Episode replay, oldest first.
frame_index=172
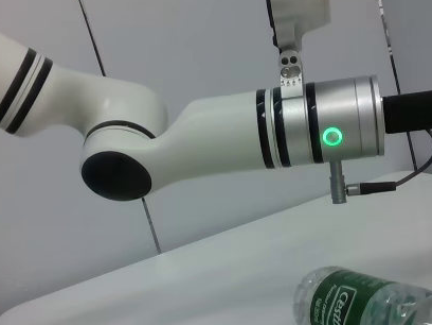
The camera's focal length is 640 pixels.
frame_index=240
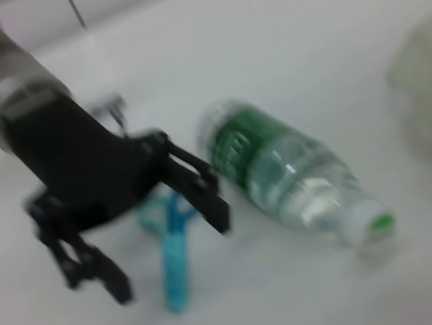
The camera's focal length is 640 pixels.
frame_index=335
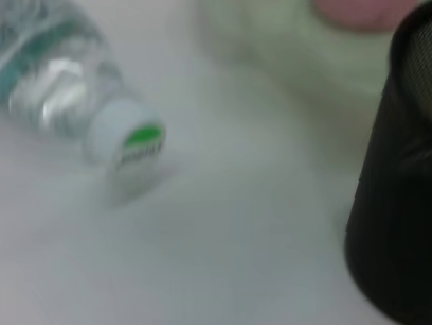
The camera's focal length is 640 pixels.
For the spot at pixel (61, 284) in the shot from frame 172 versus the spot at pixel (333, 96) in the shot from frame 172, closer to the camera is the spot at pixel (333, 96) in the shot from frame 172.
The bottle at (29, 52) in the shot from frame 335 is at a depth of 289 millimetres.
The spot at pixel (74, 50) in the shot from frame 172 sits 841 millimetres from the camera.
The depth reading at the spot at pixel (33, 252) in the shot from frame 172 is 859 millimetres.
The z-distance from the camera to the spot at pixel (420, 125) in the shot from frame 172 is 414 millimetres.
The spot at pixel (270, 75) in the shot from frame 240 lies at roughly 624 millimetres from the camera.
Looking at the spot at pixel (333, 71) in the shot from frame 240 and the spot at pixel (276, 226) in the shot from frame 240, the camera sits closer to the spot at pixel (276, 226) in the shot from frame 240.
